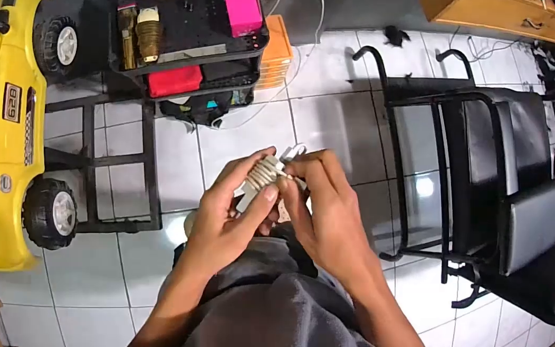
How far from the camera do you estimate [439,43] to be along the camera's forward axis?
4.816ft

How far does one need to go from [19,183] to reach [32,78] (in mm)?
232

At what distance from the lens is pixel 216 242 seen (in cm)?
29.7

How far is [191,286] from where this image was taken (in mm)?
297

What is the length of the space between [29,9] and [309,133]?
110.4 cm

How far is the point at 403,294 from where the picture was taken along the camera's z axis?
1.409m

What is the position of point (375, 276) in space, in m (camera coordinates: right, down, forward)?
(0.104, 0.103, 0.311)

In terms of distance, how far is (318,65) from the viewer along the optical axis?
1345 mm

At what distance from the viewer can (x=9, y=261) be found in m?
0.438

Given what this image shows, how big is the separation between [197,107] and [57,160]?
0.650 m

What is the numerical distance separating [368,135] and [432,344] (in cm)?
112.8

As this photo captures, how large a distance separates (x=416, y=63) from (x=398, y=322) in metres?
1.421

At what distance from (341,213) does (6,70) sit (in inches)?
25.00

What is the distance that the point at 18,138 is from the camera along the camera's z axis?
0.473 metres

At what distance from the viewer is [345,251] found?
0.955 feet

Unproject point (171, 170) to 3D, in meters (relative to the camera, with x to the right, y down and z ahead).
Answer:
(-0.419, -0.011, 1.239)

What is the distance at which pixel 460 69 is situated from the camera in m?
1.306

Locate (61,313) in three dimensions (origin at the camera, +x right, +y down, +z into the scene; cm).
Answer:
(-101.0, 70.2, 121.0)
